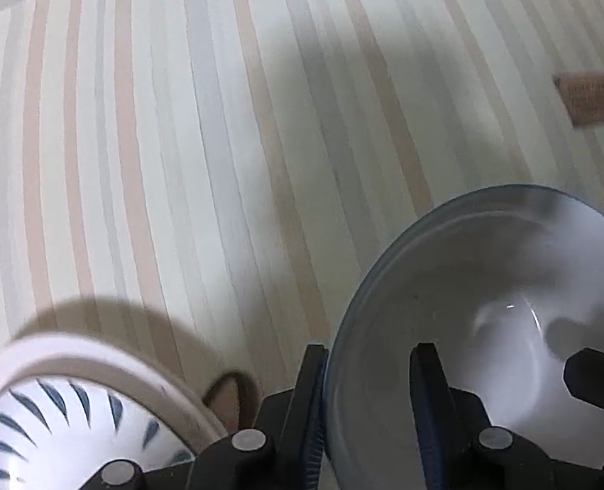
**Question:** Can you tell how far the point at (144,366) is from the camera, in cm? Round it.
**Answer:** 21

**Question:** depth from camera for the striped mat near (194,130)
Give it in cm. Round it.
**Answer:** 27

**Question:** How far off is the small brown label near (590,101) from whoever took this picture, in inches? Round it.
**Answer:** 11

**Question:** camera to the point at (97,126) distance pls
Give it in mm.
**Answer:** 272

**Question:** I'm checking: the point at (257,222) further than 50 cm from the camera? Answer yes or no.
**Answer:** No.

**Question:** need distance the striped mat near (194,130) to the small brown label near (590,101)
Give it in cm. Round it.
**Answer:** 31

